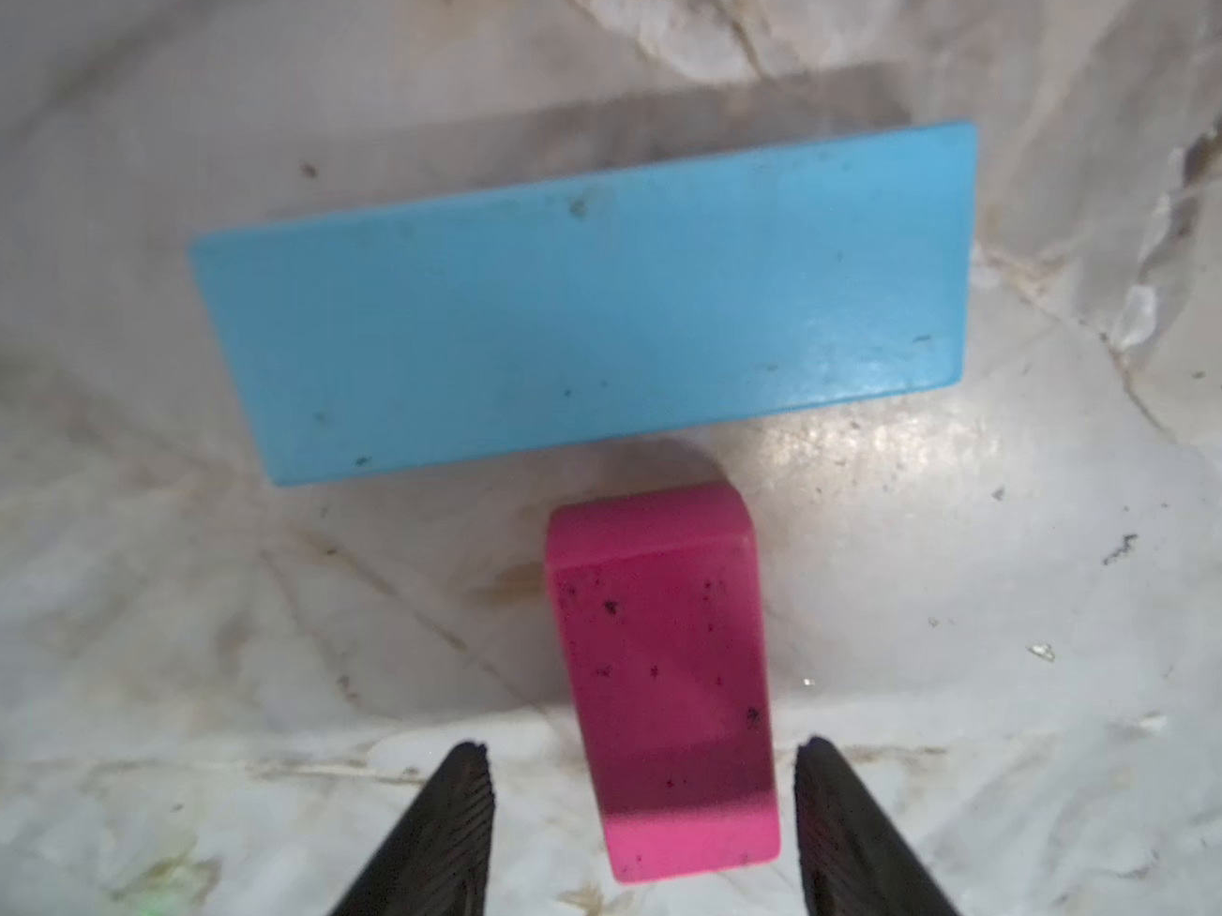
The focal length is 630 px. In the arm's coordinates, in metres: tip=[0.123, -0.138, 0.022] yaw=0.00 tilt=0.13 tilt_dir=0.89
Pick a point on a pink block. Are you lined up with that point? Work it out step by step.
Pink block: at (659, 638)
Where the gripper would land: (646, 770)
Error right in the picture ≈ 0.002 m
Error up in the picture ≈ 0.023 m
Picture right, in the arm's axes = (cos(yaw), sin(yaw)) = (cos(0.00), sin(0.00)) = (1.000, 0.000)
Picture up, in the arm's axes = (-sin(yaw), cos(yaw)) = (0.000, 1.000)
Move = error right · picture right + error up · picture up = 0.002 · (1.000, 0.000) + 0.023 · (0.000, 1.000) = (0.002, 0.023) m
New position = tip + move = (0.123, -0.138) + (0.002, 0.023) = (0.125, -0.115) m
Length of the move = √(0.002² + 0.023²) = 0.023 m
Lined up (within 0.02 m)? 0.023 ≥ 0.02, so no
